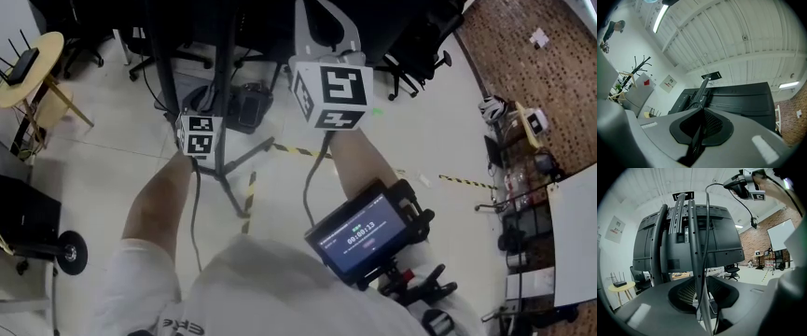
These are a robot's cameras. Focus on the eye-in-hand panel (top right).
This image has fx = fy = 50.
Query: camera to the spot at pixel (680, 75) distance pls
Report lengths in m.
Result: 2.193
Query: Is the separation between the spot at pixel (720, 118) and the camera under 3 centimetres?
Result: No.
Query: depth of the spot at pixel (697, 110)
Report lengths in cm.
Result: 9.2
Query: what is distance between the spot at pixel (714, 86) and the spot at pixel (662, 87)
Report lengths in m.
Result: 2.290
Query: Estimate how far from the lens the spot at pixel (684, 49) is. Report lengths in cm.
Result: 153.2
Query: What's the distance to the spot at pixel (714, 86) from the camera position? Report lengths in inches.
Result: 100.1
